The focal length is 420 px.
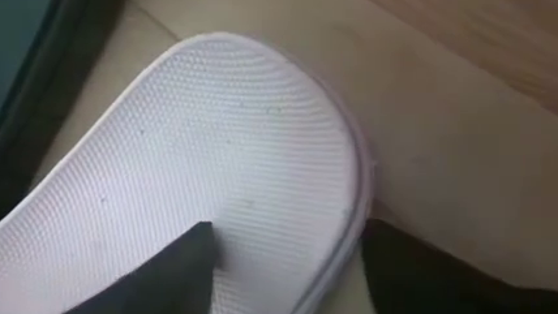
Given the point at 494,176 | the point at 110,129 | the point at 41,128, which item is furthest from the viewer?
the point at 41,128

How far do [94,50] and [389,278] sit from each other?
0.365 feet

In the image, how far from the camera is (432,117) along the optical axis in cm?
10.1

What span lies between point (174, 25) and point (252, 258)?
2.89 inches

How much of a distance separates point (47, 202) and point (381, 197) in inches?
3.70

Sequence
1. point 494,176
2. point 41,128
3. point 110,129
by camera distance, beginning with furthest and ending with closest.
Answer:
point 41,128
point 110,129
point 494,176

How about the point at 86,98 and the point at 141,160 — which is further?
the point at 86,98

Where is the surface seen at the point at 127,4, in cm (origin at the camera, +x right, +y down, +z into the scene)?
(-4.8, -4.8, 13.2)

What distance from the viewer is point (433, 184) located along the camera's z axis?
0.099 metres

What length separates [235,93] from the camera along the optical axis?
10.7cm

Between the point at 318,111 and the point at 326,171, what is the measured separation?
0.014 metres

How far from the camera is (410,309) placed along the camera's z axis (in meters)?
0.083

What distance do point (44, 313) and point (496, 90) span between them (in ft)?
0.431

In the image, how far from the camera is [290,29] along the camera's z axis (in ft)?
0.376

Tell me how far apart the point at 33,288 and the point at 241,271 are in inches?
2.60

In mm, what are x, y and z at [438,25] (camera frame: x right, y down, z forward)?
(38, -31, 104)

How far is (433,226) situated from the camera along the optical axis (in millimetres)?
98

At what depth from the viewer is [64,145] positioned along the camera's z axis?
134 mm

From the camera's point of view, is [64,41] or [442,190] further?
[64,41]

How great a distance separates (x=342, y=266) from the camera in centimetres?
9.6

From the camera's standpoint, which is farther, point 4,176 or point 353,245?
point 4,176

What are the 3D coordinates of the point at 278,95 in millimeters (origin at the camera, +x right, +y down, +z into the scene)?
(0, -15, 104)

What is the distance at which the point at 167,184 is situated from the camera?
4.35 inches
